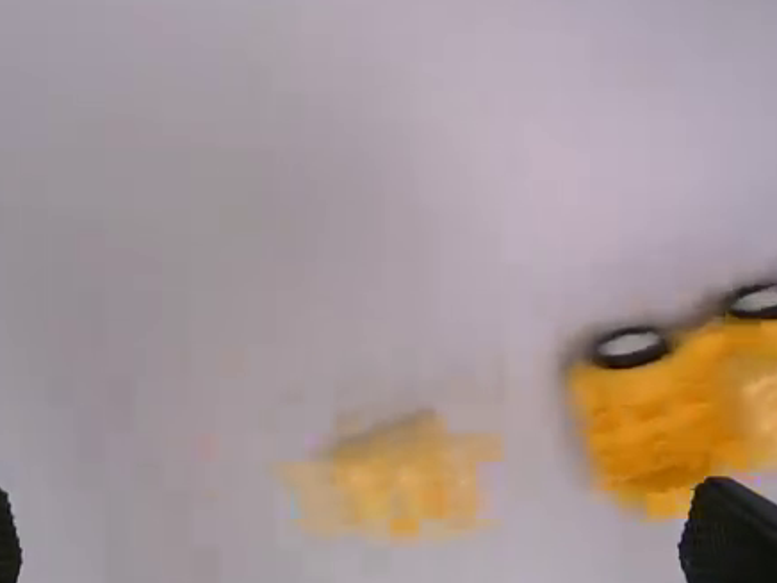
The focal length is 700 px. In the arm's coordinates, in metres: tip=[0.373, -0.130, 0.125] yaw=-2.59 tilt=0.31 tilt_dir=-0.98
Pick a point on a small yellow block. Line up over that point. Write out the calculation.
Small yellow block: at (403, 482)
Where the gripper would land: (357, 303)
Error right in the picture ≈ 0.015 m
Error up in the picture ≈ -0.060 m
Picture right, in the arm's axes = (cos(yaw), sin(yaw)) = (cos(-2.59), sin(-2.59)) = (-0.852, -0.524)
Picture up, in the arm's axes = (-sin(yaw), cos(yaw)) = (0.524, -0.852)
Move = error right · picture right + error up · picture up = 0.015 · (-0.852, -0.524) + (-0.060) · (0.524, -0.852) = (-0.044, 0.043) m
Target = tip + move = (0.373, -0.130) + (-0.044, 0.043) = (0.329, -0.087) m
Length of the move = √((-0.044)² + 0.043²) = 0.062 m
Lined up to begin with (within 0.02 m)? 0.062 ≥ 0.02, so no
